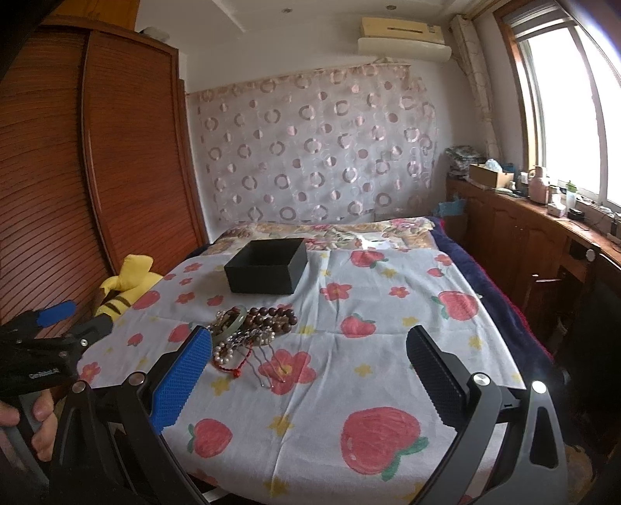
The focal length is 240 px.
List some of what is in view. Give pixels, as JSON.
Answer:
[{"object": "wooden cabinet counter", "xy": [543, 225]}]

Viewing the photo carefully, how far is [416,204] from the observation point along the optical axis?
211.4 centimetres

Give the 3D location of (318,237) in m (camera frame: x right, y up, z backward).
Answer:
(0.055, 0.150, -1.457)

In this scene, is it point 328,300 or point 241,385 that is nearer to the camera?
point 241,385

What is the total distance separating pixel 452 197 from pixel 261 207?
6.135 feet

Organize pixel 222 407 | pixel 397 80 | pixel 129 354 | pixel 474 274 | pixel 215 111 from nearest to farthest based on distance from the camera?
pixel 222 407
pixel 129 354
pixel 474 274
pixel 397 80
pixel 215 111

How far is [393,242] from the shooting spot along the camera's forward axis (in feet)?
4.151

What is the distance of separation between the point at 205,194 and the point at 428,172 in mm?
2269

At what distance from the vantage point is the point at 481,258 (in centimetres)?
148.2

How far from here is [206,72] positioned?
1.712 m

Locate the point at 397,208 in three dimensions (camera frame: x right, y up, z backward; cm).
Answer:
(85.7, 52.3, -217.0)

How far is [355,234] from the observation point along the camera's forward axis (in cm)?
141.6

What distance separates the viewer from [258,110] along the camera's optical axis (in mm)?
1887

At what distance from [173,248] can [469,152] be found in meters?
2.515

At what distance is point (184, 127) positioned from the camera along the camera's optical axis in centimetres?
120.1

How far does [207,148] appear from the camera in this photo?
6.805 feet

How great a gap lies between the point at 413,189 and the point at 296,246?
1971 millimetres

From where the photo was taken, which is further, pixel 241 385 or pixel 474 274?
pixel 474 274
